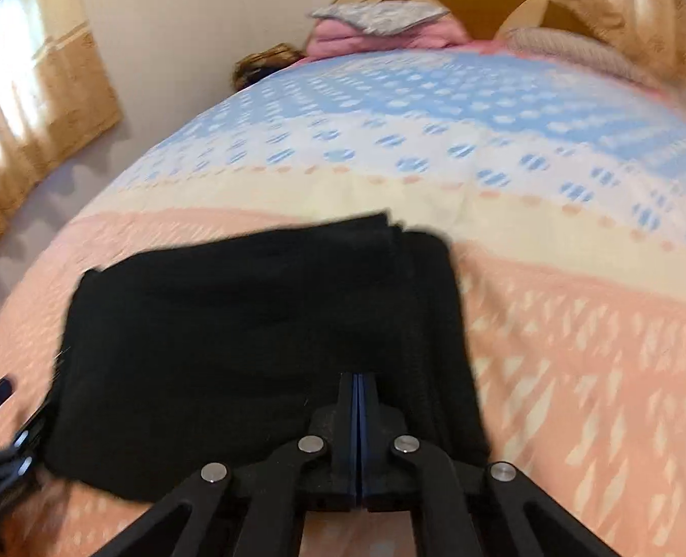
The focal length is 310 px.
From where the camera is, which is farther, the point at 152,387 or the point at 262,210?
the point at 262,210

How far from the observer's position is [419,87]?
457 millimetres

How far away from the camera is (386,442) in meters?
0.077

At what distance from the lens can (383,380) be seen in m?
0.114

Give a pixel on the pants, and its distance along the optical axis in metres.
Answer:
(252, 347), 0.138 metres

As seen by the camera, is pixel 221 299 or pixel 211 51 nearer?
pixel 221 299

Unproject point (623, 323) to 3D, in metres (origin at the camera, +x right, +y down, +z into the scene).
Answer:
(0.153, 0.021, 0.118)

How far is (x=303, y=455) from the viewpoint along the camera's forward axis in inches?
2.76

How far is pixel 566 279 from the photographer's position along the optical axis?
148 millimetres

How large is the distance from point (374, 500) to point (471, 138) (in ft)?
1.081

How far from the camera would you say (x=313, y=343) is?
0.133 meters

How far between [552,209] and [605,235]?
0.046 m

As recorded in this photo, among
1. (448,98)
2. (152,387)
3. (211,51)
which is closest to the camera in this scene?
(152,387)

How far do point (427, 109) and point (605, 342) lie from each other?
0.363 metres

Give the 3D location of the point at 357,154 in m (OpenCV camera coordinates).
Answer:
(0.013, -0.123, 0.293)

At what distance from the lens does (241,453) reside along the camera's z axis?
4.19 inches

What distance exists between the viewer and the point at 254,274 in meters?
0.158

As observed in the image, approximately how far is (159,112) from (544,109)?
5.445 feet
